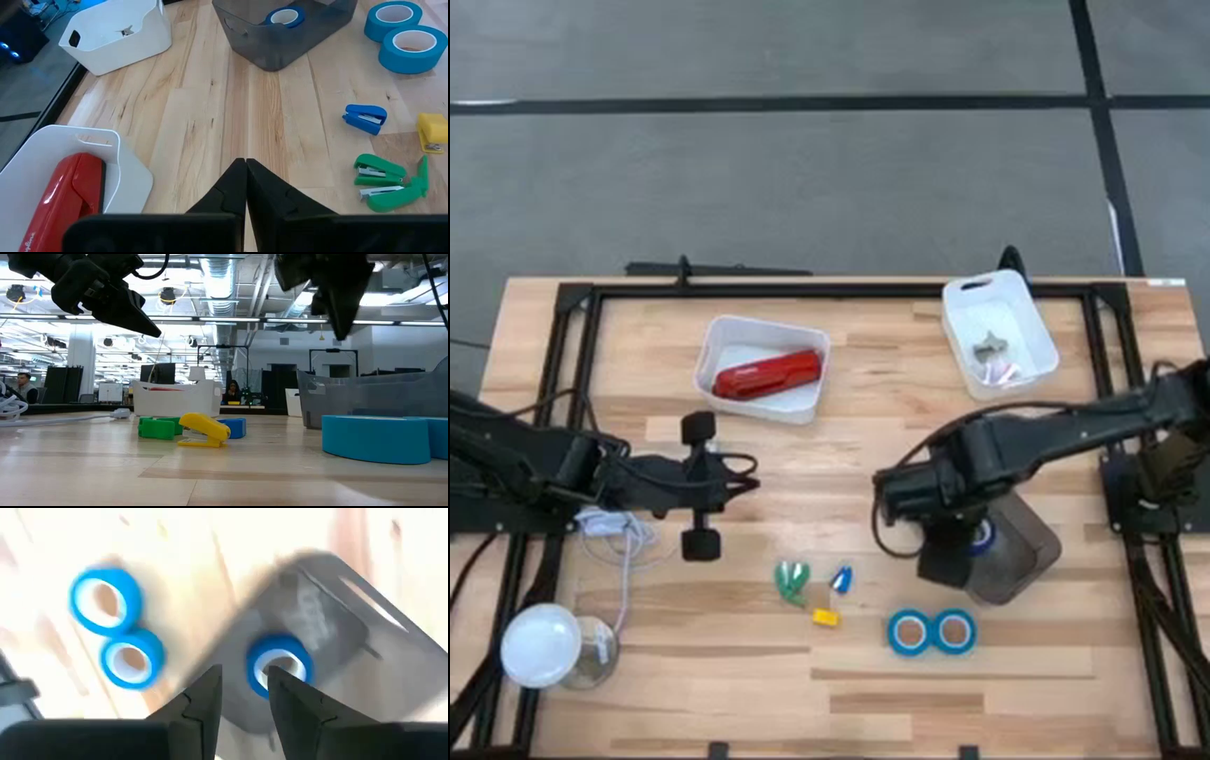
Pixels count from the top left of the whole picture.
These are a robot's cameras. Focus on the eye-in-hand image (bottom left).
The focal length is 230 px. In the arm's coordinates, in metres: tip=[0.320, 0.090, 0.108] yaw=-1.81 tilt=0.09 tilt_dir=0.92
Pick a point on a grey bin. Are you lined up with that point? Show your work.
Grey bin: pixel (329, 620)
Where the gripper would land: (247, 616)
Offset right in the picture: about 0.079 m
Offset up in the picture: about -0.001 m
Picture right, in the arm's axes = (cos(yaw), sin(yaw)) = (cos(-1.81), sin(-1.81)) = (-0.237, -0.972)
Picture up, in the arm's axes = (-sin(yaw), cos(yaw)) = (0.972, -0.237)
Move = offset right * picture right + offset up * picture up = 0.079 * (-0.237, -0.972) + (-0.001) * (0.972, -0.237) = (-0.020, -0.077) m
New position = tip + move = (0.320, 0.090) + (-0.020, -0.077) = (0.300, 0.013) m
Length of the move = sqrt((-0.020)^2 + (-0.077)^2) = 0.080 m
Lined up (within 0.02 m)? 0.080 >= 0.02, so no
